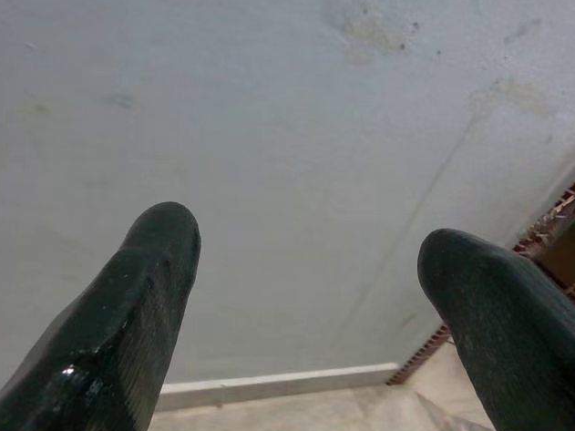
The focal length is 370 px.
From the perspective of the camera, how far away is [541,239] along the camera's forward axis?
73.5 centimetres

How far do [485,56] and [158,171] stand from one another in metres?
0.45

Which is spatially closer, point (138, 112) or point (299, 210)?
point (138, 112)

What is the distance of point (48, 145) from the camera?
0.40 metres

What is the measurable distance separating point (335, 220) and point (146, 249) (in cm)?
52.2

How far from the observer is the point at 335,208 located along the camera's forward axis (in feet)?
1.87

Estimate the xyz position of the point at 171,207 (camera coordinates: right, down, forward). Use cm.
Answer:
(-3.1, -0.2, 9.8)

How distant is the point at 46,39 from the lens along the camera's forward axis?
336 mm

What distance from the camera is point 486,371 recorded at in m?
0.07

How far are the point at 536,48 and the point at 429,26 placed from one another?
178 millimetres

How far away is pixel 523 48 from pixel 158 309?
585mm

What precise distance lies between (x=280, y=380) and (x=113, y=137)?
0.68 m

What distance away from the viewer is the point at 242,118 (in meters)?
0.44

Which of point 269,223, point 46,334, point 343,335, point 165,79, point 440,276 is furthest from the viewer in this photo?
point 343,335

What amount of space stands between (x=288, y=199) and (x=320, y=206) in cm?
5.6

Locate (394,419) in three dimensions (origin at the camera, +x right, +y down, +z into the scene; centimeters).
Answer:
(27.7, 53.3, 95.2)

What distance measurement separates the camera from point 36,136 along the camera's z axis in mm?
389

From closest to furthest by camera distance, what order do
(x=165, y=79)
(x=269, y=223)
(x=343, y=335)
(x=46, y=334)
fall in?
(x=46, y=334) < (x=165, y=79) < (x=269, y=223) < (x=343, y=335)

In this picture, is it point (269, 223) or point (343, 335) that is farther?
point (343, 335)

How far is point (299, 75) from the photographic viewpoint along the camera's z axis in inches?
16.61

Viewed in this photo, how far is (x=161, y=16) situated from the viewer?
349 mm

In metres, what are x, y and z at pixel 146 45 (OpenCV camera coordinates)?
(-0.141, -0.169, 0.361)

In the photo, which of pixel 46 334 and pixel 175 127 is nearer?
pixel 46 334
